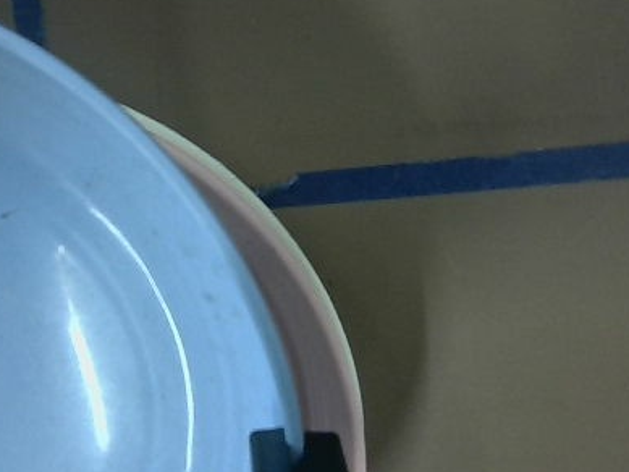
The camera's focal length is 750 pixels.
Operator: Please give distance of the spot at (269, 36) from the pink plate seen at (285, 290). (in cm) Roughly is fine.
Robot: 7 centimeters
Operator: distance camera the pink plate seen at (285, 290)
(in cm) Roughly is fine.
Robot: 20 centimeters
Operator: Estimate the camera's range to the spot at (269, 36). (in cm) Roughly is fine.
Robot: 20 centimeters
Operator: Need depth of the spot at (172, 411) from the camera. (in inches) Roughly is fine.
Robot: 8 inches
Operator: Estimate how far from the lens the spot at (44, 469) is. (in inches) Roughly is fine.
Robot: 8 inches
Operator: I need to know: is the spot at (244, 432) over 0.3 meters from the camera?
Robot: nope
